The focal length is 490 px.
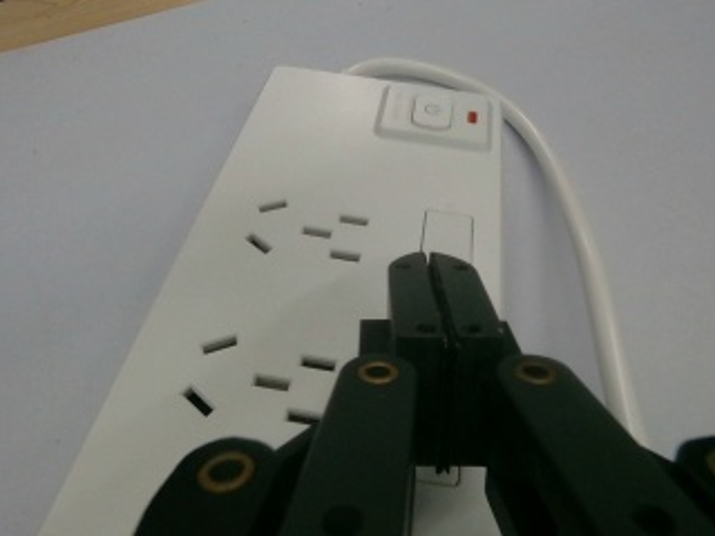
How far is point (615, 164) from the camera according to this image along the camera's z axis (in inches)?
7.50

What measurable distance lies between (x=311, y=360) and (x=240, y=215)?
0.159 ft

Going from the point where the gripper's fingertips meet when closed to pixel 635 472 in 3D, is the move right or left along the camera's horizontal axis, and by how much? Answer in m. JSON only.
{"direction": "right", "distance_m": 0.016}

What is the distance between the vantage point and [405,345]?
0.076 metres

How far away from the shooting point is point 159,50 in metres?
0.228

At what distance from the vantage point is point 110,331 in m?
0.142

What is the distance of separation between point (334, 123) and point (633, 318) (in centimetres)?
11.4

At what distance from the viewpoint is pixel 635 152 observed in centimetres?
19.5

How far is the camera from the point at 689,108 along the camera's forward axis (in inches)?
8.47

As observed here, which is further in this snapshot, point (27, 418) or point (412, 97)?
point (412, 97)

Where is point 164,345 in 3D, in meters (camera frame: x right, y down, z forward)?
(-0.044, 0.018, 0.112)

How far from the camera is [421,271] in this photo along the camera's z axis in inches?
3.79

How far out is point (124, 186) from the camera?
0.176m

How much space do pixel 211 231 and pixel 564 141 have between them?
147mm

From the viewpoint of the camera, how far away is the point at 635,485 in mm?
50

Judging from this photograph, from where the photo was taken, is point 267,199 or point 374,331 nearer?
point 374,331

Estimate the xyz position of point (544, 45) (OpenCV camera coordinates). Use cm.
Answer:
(9.5, -11.3, 24.2)

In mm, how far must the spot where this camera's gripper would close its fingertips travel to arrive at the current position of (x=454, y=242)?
28

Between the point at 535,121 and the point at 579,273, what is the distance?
0.264ft

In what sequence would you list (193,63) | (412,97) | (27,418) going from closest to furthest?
(27,418) → (412,97) → (193,63)

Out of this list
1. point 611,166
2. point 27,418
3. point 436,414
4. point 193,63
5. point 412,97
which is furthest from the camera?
point 193,63

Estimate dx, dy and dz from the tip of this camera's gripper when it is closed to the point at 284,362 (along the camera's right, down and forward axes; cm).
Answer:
(-3.1, 1.4, -0.3)

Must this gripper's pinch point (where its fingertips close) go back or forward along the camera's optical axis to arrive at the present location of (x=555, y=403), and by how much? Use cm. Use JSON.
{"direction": "back", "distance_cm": 4.9}

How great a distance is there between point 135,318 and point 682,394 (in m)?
0.160

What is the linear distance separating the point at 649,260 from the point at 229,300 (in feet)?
0.455

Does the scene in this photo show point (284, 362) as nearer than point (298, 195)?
Yes

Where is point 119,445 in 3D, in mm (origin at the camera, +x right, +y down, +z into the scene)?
(-48, 36, 99)
